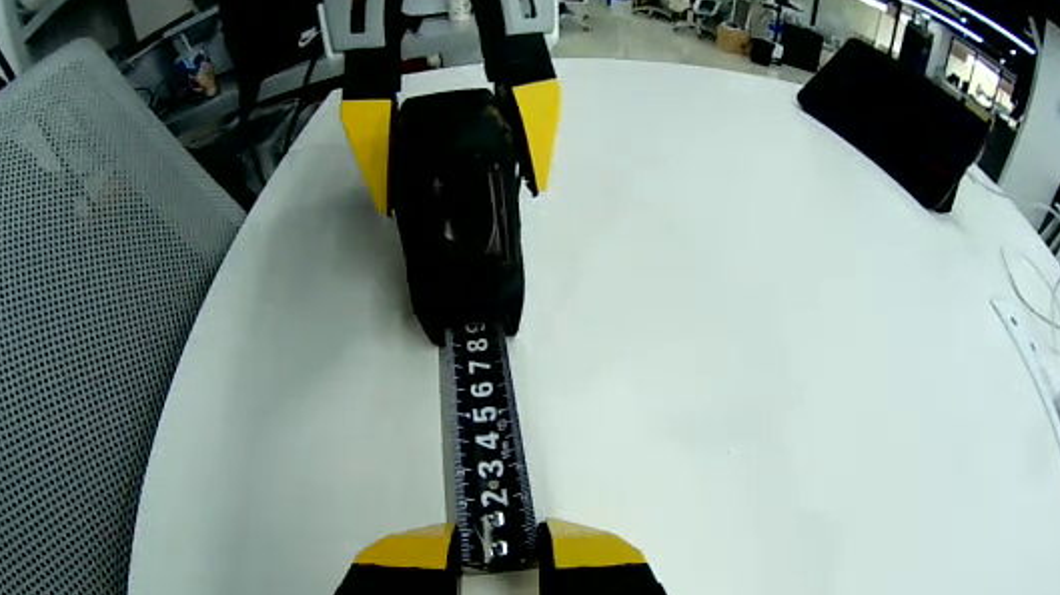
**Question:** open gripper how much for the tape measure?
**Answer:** 2.3 cm

